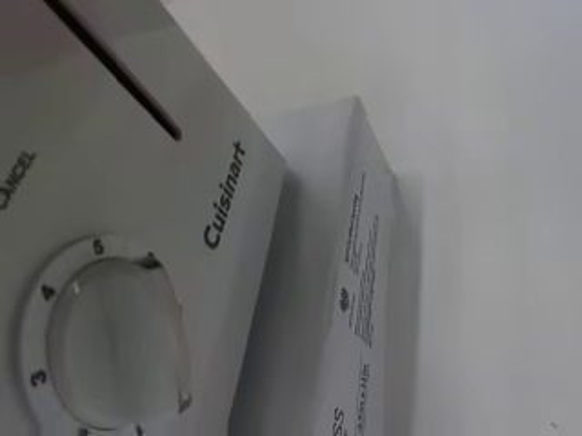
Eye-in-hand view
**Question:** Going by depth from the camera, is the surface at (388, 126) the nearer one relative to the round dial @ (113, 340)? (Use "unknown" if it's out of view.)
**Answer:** No

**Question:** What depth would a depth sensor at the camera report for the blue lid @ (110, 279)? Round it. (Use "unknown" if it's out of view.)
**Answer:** unknown

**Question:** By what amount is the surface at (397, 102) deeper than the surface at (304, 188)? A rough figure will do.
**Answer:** ~103 millimetres

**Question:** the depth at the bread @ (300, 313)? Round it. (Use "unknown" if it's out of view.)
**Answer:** unknown

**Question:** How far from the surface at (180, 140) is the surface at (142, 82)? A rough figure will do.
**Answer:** ~19 millimetres

